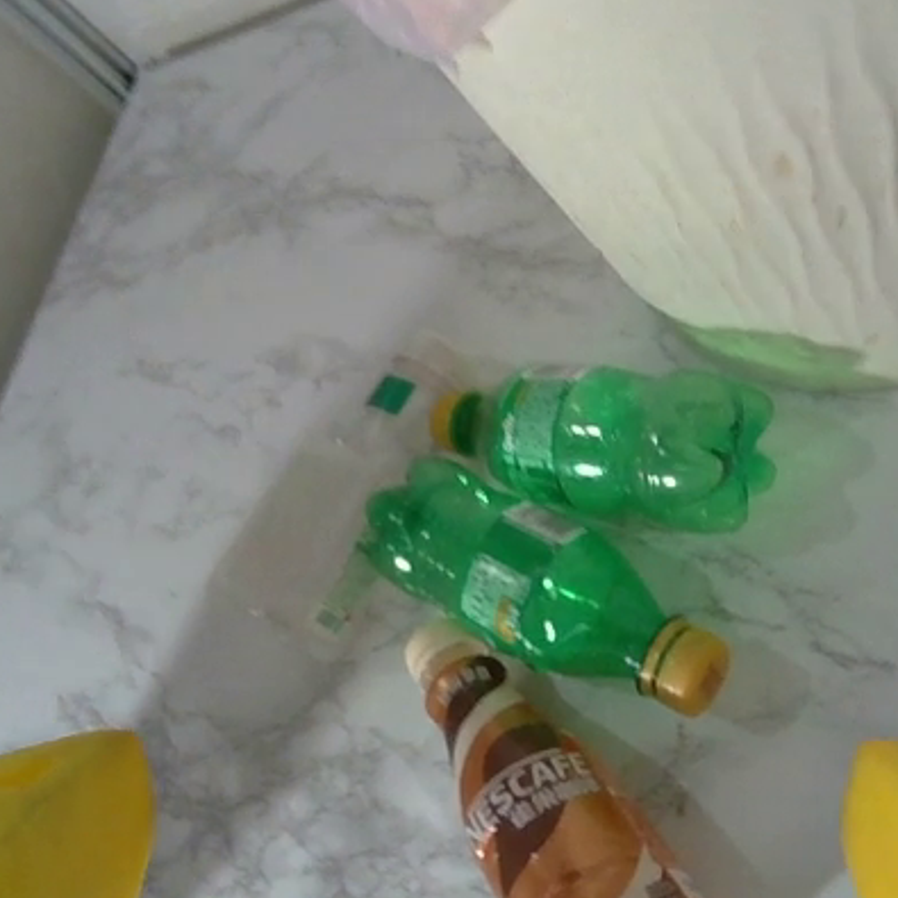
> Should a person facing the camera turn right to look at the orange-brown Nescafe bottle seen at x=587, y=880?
no
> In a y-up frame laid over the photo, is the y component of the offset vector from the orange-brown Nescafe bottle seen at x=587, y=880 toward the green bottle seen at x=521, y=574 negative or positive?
positive
